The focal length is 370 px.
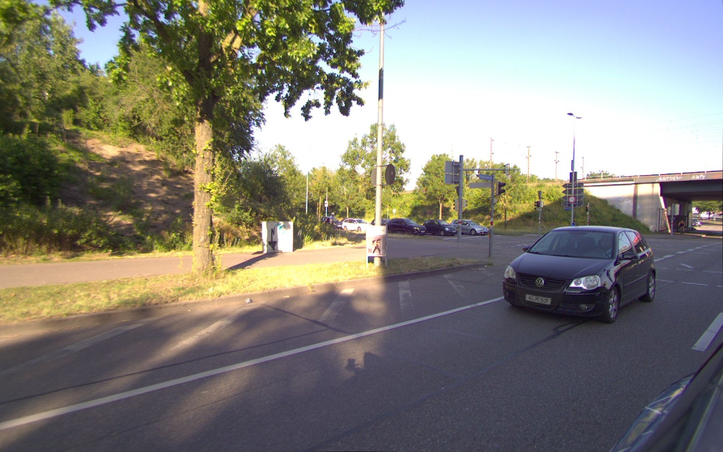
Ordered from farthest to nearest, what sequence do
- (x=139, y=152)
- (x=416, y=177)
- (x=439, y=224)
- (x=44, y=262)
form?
1. (x=416, y=177)
2. (x=439, y=224)
3. (x=139, y=152)
4. (x=44, y=262)

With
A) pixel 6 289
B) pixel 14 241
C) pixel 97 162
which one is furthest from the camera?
pixel 97 162

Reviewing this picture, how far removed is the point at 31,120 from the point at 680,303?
78.9 ft

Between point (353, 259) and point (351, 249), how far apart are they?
10.8 feet

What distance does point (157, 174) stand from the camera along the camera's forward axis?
58.8 feet

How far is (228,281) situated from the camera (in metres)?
7.55

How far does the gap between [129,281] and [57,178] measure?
8.30 metres

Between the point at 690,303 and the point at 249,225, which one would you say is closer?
the point at 690,303

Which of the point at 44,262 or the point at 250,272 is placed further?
the point at 44,262

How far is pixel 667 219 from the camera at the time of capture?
48.1 metres

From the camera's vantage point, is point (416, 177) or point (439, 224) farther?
point (416, 177)

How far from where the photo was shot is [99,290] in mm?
6886

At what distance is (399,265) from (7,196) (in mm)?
12302

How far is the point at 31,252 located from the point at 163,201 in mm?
5964

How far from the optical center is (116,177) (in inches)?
628

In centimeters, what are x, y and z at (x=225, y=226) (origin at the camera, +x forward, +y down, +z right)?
(1503, 18, -526)

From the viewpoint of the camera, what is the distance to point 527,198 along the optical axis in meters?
54.7

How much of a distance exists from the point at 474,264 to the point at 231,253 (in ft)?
26.8

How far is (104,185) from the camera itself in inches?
599

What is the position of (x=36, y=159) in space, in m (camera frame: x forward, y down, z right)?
(12.38, -1.98, -10.61)

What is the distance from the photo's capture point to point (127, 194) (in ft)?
50.6

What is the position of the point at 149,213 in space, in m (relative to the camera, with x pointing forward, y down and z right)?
(13.81, -0.28, -7.65)

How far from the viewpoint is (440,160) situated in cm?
5297
